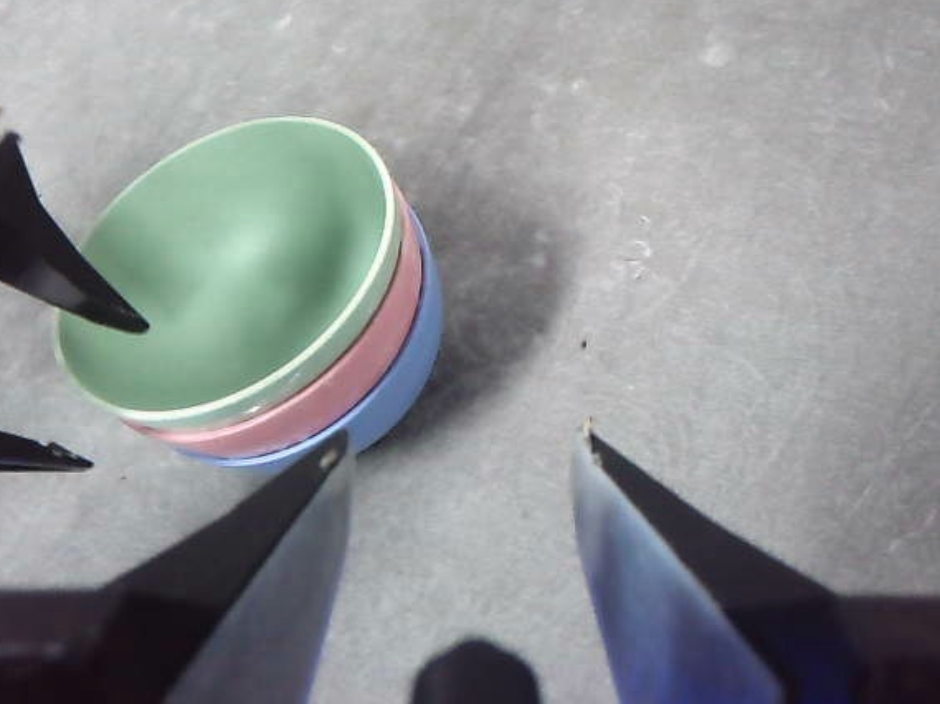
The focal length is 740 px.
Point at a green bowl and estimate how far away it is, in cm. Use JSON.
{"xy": [255, 242], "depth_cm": 37.7}
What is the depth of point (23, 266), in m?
0.283
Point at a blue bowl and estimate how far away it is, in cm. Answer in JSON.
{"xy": [372, 418], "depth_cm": 29.6}
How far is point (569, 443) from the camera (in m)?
0.330
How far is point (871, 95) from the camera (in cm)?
36.3
